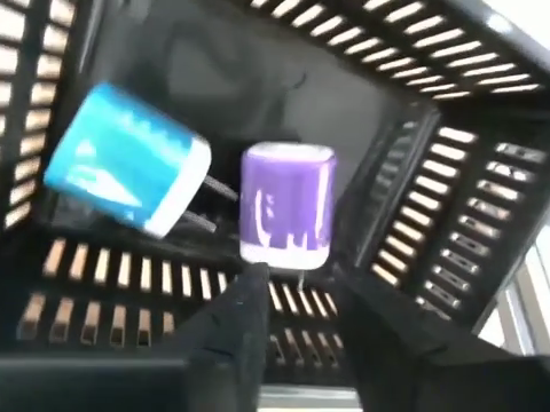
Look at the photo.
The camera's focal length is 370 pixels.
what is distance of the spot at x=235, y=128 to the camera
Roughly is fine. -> I'd say 0.14 m.
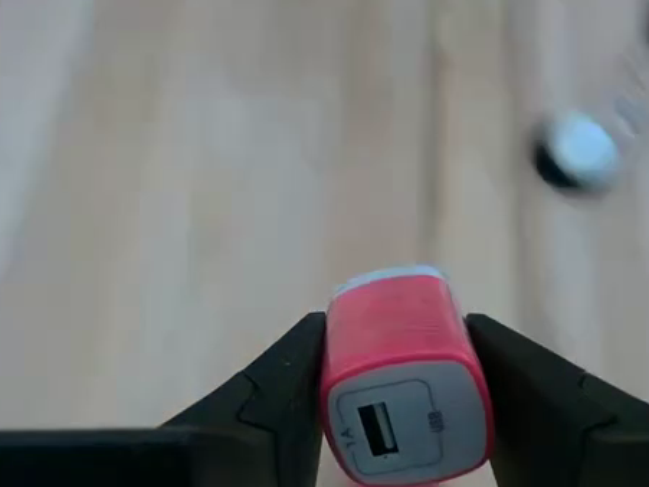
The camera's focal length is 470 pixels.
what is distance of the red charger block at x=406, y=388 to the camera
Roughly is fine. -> I'd say 0.08 m.
